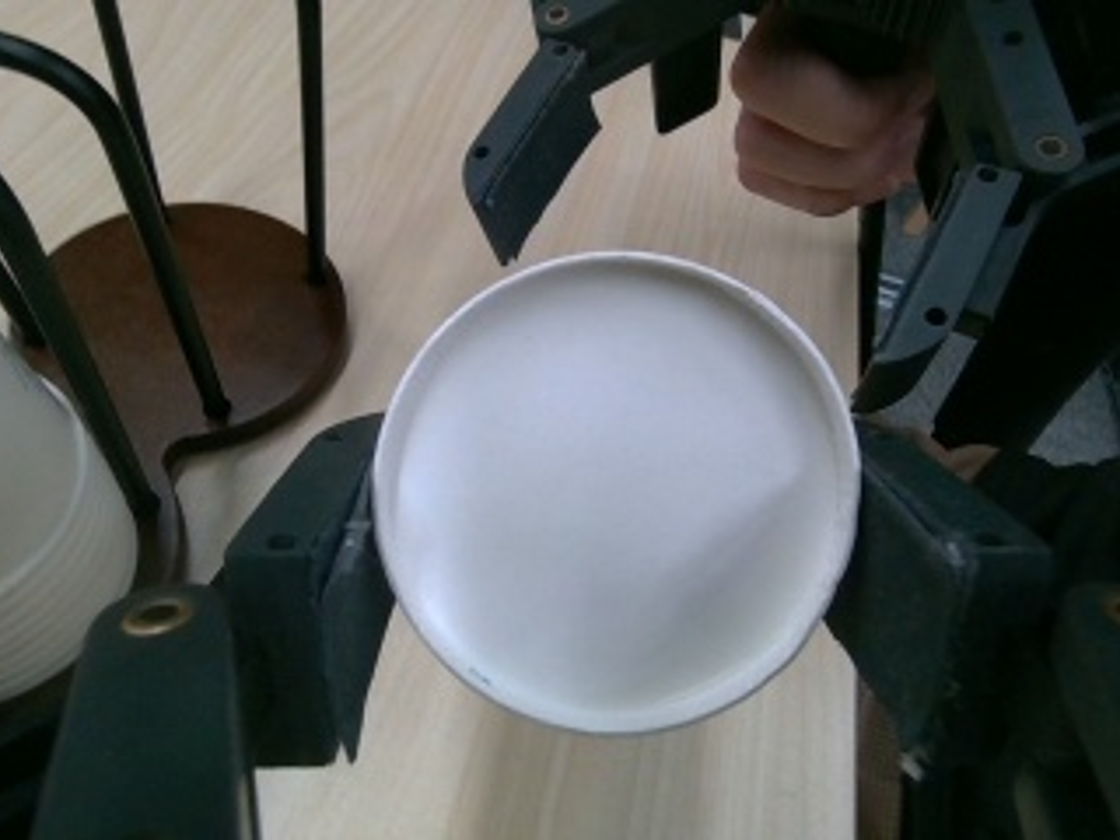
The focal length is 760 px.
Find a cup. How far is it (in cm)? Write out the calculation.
Location: (617, 449)
Opposite edges: (372, 493), (855, 493)
Apparent size = 855 - 372 = 483 px
Real size ≈ 5.3 cm
Depth = focal length * real size / apparent size = 760 * 5.3 / 483 = 8.3 cm
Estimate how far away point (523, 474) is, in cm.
8.6
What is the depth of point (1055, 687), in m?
0.066
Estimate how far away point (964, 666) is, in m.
0.070
